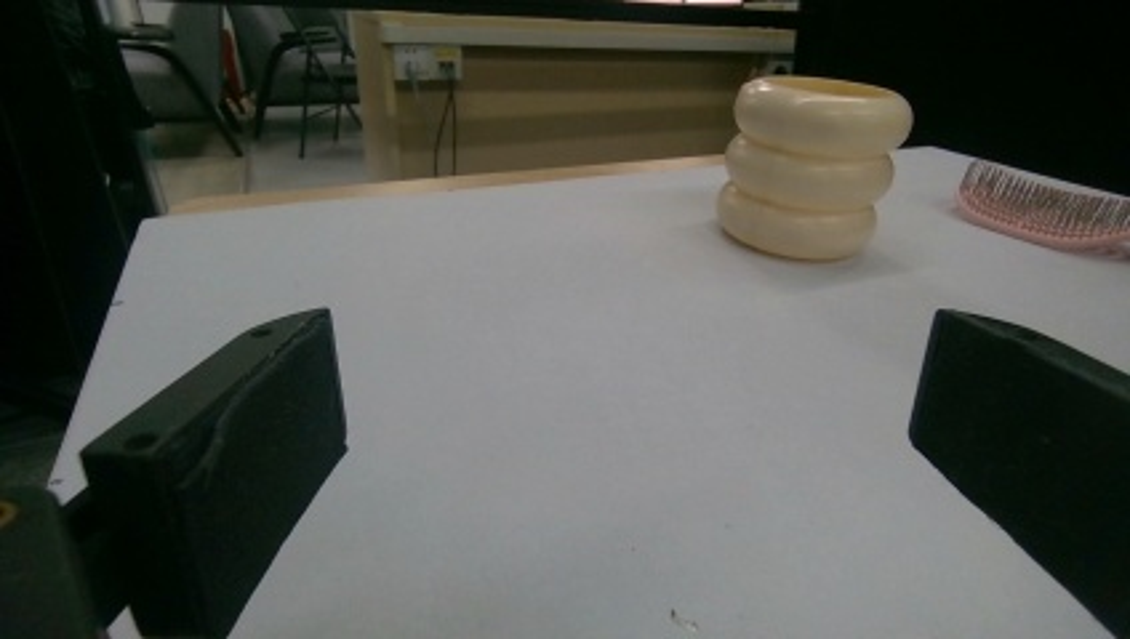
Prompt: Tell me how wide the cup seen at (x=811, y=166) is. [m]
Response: roughly 0.100 m

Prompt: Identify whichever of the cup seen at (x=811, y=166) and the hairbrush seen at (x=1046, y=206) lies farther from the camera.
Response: the hairbrush

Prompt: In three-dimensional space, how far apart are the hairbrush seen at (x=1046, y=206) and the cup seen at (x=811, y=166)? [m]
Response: roughly 0.252 m

